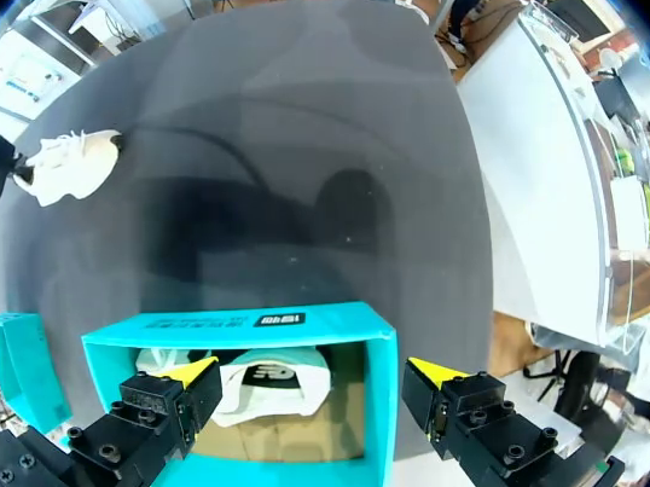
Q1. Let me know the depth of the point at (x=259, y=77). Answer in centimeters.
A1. 36.1cm

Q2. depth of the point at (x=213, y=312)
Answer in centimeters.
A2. 33.6cm

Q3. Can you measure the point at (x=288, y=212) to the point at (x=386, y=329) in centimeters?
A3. 21.1cm

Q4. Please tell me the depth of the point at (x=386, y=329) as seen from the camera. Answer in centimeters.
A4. 21.7cm

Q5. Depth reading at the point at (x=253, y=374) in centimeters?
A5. 29.6cm

